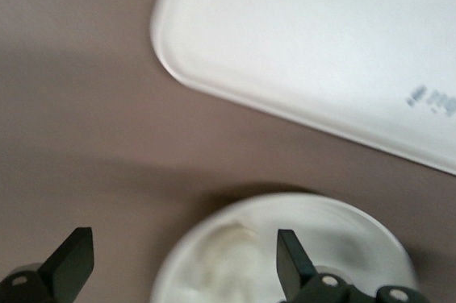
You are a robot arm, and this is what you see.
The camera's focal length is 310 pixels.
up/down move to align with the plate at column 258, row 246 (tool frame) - down 3.3 centimeters
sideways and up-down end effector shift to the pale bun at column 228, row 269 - right 2.9 centimeters and down 5.1 centimeters
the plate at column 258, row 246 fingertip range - 9.3 centimeters
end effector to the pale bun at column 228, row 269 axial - 6.8 centimeters
